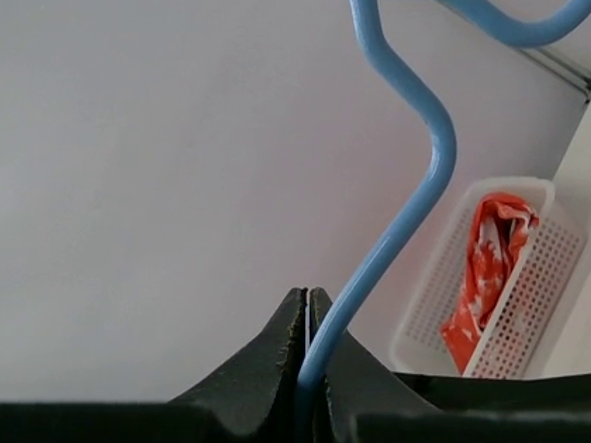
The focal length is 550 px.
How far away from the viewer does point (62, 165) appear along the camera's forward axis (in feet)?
2.770

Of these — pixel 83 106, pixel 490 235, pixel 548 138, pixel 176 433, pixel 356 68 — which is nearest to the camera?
pixel 176 433

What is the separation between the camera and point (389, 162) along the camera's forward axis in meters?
0.935

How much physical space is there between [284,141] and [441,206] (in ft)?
0.982

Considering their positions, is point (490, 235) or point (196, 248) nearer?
point (490, 235)

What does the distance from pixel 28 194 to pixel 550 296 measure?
0.775 m

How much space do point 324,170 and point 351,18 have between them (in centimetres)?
25.3

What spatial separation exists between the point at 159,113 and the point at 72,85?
13.2cm

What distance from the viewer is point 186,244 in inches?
34.99

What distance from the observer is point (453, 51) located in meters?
0.935

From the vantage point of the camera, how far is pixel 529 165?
97.8 centimetres

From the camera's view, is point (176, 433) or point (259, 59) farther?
point (259, 59)

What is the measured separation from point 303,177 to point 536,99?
45.0cm

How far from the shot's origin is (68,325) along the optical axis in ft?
2.852

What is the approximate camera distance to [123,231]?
34.23 inches

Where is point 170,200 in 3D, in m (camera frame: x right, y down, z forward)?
(-0.195, -0.033, 0.877)

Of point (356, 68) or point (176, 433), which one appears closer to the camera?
point (176, 433)

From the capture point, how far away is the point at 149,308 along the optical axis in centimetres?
88.8

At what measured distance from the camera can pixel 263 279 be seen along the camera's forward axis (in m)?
0.917

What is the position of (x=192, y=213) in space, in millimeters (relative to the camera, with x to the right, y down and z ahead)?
(-163, -14, 885)

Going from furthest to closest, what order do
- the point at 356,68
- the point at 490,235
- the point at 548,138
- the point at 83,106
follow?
1. the point at 548,138
2. the point at 356,68
3. the point at 83,106
4. the point at 490,235

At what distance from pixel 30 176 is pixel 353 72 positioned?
0.530m

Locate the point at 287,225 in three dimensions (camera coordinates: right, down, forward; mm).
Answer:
(-12, 7, 915)
